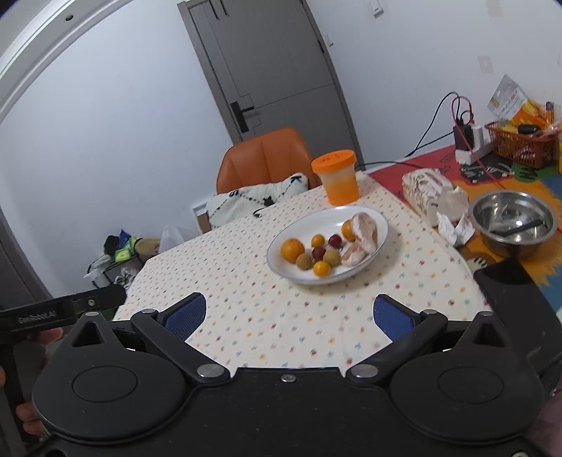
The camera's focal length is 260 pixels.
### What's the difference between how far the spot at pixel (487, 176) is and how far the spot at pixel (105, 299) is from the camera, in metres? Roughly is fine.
0.30

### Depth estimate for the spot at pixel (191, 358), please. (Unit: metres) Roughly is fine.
0.06

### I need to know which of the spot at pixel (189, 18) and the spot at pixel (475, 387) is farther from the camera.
spot at pixel (189, 18)

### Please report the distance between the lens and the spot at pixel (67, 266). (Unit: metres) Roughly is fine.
1.94

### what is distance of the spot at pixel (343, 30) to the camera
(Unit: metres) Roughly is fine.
1.23

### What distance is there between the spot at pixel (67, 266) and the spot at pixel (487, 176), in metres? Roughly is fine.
3.11

